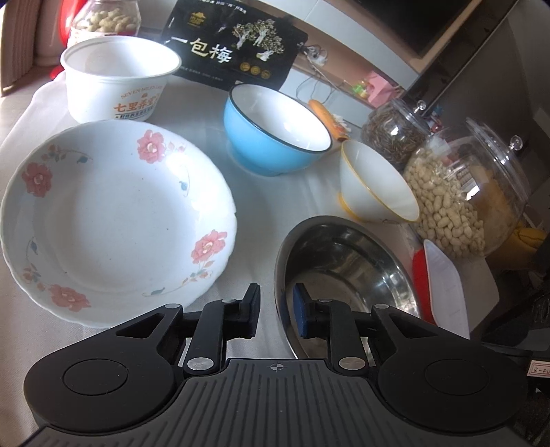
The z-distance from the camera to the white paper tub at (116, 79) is 17.4 centimetres.
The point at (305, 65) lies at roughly 159.0 centimetres from the camera.
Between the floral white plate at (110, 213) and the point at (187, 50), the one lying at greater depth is the point at (187, 50).
